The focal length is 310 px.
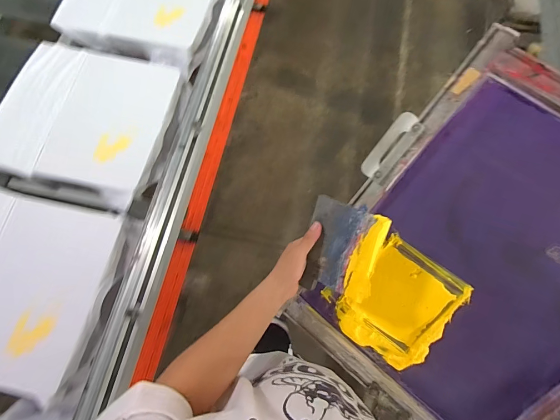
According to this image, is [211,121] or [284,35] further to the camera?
[284,35]

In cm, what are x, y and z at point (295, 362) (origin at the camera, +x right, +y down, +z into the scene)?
(2.6, 25.3, 51.7)

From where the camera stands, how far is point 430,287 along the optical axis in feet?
1.846

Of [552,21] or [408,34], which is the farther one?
[408,34]

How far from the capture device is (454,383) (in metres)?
0.590

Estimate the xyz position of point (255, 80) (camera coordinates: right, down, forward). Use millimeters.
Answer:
(-150, -803, 1928)

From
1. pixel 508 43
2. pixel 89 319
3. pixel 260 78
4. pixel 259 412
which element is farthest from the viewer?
pixel 260 78

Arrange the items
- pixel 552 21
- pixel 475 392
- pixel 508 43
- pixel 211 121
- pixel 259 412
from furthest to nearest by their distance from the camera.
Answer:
pixel 552 21 > pixel 211 121 > pixel 475 392 > pixel 508 43 > pixel 259 412

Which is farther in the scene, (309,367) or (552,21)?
(552,21)

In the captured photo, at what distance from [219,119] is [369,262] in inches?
39.53

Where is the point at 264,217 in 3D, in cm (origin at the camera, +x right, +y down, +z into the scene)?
(-8.2, 4.0, 166.3)

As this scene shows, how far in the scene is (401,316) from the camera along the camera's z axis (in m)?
0.584

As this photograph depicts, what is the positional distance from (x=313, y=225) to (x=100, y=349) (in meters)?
0.546

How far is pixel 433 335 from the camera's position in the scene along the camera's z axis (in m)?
0.563

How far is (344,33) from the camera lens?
2.096 metres

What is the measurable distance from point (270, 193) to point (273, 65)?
2.753ft

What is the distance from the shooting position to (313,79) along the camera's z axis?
6.353 feet

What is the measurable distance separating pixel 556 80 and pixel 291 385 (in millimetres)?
594

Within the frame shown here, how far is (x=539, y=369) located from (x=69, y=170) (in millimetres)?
1220

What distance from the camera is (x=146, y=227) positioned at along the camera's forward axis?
0.753 meters

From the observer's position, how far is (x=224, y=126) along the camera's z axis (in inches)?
51.38

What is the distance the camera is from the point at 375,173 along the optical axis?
547 millimetres

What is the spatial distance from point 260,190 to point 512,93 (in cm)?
130.4
